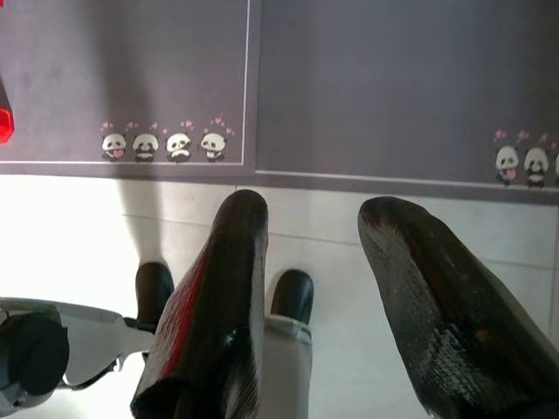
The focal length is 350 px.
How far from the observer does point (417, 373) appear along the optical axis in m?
0.069

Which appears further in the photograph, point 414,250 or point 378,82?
point 378,82

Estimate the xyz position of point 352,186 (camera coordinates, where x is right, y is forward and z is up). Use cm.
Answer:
(12.9, 63.1, 3.4)

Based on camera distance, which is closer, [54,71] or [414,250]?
[414,250]

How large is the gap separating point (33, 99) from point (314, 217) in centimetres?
60.9

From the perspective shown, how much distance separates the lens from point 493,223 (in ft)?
2.001

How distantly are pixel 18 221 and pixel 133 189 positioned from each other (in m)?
0.251

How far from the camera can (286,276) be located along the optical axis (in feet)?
2.059

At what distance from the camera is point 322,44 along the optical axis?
641 millimetres

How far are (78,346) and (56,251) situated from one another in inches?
14.64

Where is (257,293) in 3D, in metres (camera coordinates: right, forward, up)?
(-0.005, 0.067, -0.017)

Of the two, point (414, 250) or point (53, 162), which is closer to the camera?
point (414, 250)

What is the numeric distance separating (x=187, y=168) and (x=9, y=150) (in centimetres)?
37.8

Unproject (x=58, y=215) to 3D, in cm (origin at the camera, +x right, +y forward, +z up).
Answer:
(-44.2, 69.0, -2.0)

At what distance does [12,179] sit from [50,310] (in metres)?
0.494

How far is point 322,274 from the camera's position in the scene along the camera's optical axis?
2.068 feet

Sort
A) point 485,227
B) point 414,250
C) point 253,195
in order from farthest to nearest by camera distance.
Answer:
point 485,227 → point 253,195 → point 414,250

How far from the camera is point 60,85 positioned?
694mm

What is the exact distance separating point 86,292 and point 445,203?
69.2 cm

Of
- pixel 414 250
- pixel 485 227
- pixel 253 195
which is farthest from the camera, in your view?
pixel 485 227

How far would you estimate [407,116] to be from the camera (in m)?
0.624

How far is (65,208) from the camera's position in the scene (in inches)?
27.14

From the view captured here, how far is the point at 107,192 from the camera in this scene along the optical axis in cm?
68.0
